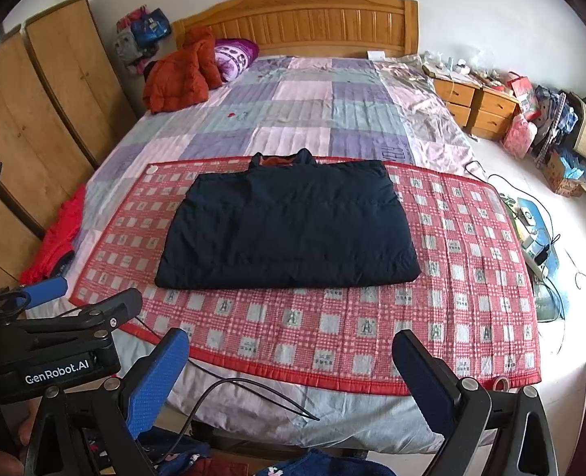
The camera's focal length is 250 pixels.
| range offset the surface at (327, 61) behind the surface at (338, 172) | 1001 millimetres |
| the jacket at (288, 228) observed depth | 491 millimetres |
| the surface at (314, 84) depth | 1298 millimetres |
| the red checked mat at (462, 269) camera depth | 453 millimetres |
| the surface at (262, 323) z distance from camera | 451 millimetres |
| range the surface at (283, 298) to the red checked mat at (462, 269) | 403 millimetres |
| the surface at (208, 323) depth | 458 millimetres |
